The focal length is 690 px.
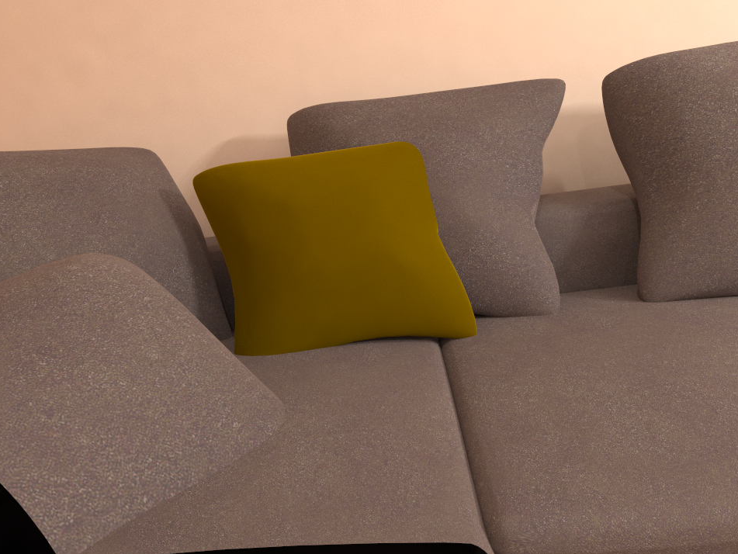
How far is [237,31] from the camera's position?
2095 mm

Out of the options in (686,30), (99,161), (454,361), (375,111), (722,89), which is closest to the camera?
(454,361)

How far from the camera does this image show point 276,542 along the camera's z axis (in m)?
0.87

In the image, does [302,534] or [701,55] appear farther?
[701,55]

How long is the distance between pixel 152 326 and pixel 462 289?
28.9 inches

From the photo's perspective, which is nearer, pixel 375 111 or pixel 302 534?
pixel 302 534

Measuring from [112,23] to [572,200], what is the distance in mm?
1463

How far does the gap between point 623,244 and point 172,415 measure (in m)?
1.25

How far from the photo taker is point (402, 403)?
124 cm

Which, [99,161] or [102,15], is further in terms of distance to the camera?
[102,15]

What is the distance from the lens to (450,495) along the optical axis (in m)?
0.97

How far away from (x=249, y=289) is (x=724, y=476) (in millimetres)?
1022

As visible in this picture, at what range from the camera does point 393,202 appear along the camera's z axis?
5.18 ft

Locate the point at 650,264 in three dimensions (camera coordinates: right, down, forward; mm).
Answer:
(657, -30, 1605)

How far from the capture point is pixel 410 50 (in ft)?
6.90

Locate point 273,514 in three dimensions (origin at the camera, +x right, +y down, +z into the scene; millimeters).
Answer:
(-129, 322, 931)

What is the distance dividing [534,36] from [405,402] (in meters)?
1.35

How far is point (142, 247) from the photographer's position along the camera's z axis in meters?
1.56

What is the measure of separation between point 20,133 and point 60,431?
1.57 m

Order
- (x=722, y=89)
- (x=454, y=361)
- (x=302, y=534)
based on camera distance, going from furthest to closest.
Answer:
1. (x=722, y=89)
2. (x=454, y=361)
3. (x=302, y=534)

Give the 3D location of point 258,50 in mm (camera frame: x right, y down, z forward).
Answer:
(-337, -695, 2109)

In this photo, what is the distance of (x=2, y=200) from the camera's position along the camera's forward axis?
4.70ft

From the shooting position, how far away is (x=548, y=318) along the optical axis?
1589 mm
